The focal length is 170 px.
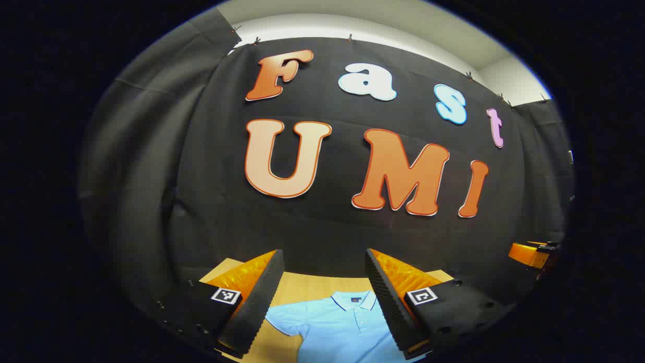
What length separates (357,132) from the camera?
579 millimetres

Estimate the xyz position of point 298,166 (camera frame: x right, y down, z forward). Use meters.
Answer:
(-0.086, -0.061, 0.587)

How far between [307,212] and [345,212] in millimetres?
137

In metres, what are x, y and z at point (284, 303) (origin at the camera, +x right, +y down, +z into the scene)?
(-0.122, 0.435, 0.378)

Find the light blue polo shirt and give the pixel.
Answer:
(338,328)

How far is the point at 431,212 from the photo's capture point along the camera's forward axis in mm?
557

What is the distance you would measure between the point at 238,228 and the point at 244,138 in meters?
0.413

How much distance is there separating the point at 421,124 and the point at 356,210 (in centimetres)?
48.9

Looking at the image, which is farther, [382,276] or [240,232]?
[240,232]

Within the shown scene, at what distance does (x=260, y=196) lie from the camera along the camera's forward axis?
1.961 ft

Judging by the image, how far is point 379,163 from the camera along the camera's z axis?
56.9cm

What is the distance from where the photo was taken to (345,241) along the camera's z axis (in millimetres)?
583

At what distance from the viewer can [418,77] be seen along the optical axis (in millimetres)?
580

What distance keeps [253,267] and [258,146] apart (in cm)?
57.9

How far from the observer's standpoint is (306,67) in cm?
59.9

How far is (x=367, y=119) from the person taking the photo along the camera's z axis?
575 millimetres

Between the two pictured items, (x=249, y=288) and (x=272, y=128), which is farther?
(x=272, y=128)
